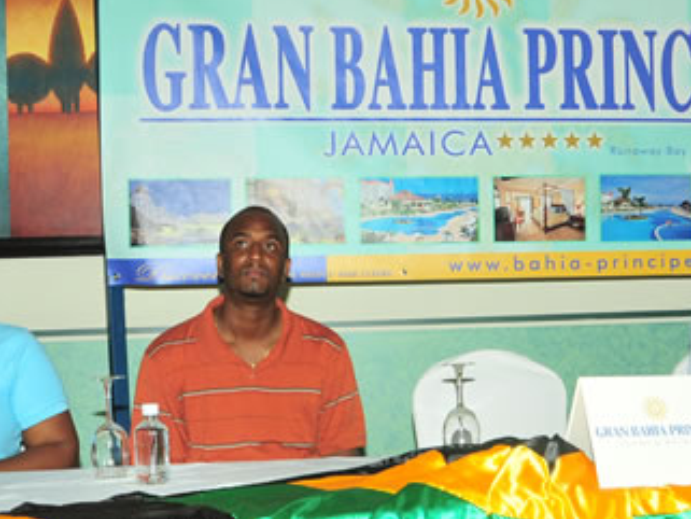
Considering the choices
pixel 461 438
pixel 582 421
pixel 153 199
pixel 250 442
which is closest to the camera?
pixel 582 421

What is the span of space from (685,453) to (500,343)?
2.40 meters

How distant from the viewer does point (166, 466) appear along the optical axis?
235cm

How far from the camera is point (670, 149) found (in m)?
4.21

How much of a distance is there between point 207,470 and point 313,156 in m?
1.96

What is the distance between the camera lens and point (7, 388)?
3.09 meters

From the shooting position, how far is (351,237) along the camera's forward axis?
422cm

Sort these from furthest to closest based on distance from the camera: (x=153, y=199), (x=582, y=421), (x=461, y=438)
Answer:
1. (x=153, y=199)
2. (x=461, y=438)
3. (x=582, y=421)

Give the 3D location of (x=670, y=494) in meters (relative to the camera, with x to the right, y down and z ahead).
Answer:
(0.52, 0.38, 1.79)

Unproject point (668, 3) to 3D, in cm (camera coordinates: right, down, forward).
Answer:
(121, -96, 419)

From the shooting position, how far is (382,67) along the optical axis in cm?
421

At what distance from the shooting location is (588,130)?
4.21m

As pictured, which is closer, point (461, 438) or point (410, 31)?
point (461, 438)

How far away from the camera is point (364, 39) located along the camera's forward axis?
4196 millimetres

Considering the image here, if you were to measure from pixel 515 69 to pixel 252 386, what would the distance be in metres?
1.73

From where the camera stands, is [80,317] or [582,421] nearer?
[582,421]

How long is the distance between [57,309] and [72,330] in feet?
0.31

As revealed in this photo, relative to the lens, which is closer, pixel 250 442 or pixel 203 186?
pixel 250 442

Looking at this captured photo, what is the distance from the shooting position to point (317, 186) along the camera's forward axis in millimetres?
4200

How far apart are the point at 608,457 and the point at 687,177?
2.61 meters

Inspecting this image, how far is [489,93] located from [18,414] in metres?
2.04

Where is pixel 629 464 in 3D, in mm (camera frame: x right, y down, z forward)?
(466, 336, 1832)

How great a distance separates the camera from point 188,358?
3.17m
